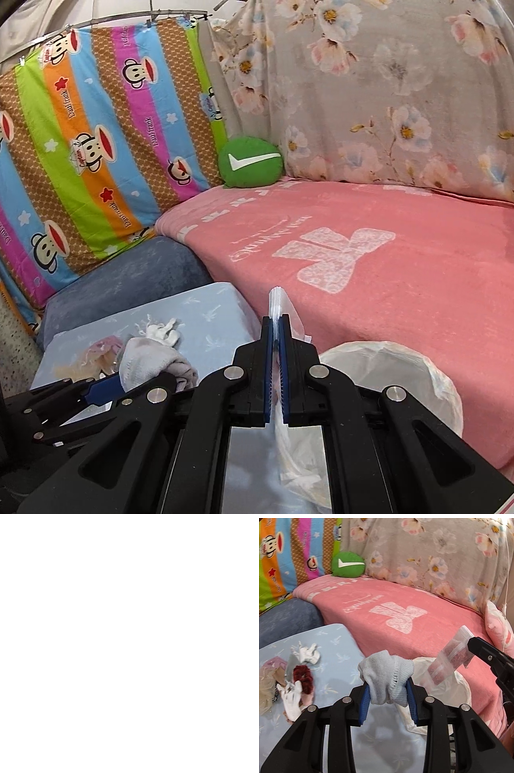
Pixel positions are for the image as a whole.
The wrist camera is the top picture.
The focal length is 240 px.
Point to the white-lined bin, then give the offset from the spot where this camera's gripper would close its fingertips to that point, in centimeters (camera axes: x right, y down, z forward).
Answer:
(439, 379), offset (22.7, 12.1, 10.0)

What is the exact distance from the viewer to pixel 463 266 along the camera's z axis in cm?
36.6

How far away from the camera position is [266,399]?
0.07 meters

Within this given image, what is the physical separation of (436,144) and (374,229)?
0.42 metres

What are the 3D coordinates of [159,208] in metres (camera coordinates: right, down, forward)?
(-0.487, -0.240, 1.140)

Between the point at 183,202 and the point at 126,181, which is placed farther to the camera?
the point at 183,202

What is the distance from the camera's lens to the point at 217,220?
913 millimetres

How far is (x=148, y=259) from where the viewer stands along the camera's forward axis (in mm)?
916

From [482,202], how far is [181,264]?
1086 mm

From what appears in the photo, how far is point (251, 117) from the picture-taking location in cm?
116.5

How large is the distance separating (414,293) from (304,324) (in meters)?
0.21

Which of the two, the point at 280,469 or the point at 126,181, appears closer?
the point at 280,469

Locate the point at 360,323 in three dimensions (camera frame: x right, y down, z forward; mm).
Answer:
(162, 105, 351)

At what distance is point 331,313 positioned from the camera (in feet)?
1.29

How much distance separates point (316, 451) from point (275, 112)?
126.4 centimetres

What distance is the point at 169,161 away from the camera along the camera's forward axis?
104.9 cm

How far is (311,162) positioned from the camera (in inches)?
43.22

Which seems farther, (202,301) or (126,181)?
(126,181)
